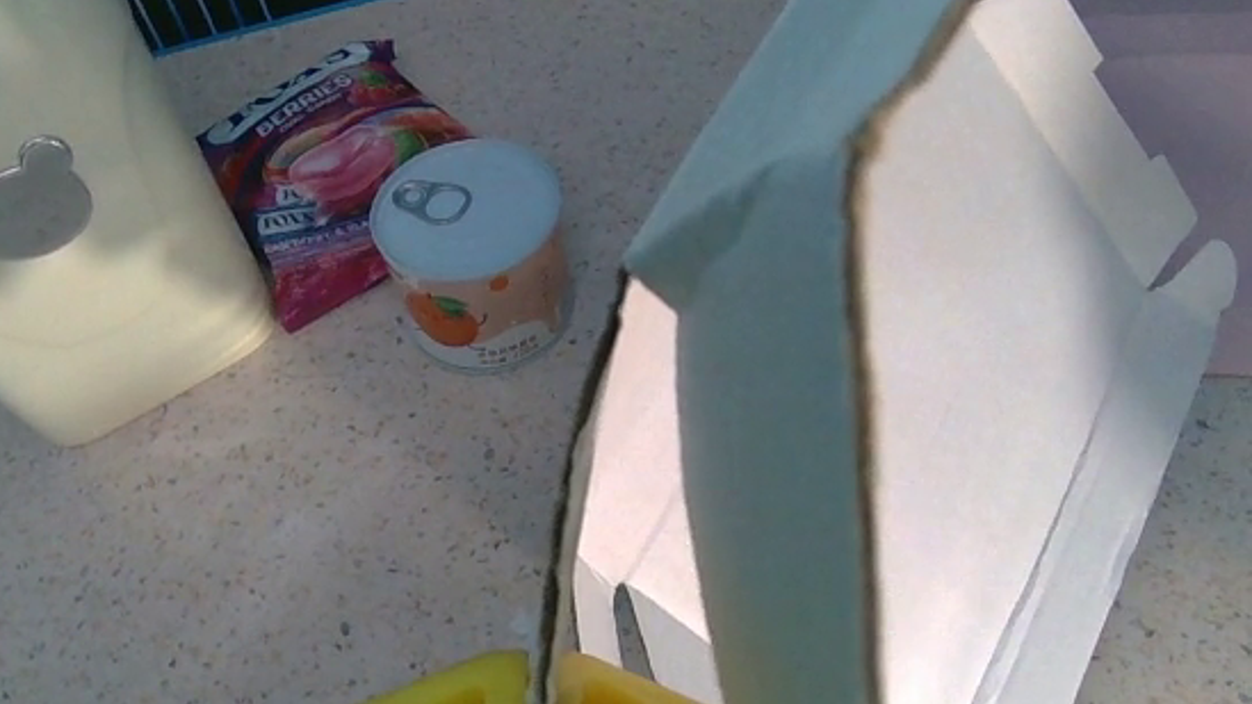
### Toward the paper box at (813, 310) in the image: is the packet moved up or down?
Down.

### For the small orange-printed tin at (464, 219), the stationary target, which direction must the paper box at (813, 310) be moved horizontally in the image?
Left.

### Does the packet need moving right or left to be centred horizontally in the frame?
Right.

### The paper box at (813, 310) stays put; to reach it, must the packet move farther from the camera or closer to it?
Closer.

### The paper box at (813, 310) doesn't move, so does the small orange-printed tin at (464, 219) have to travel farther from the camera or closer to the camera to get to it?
Closer.

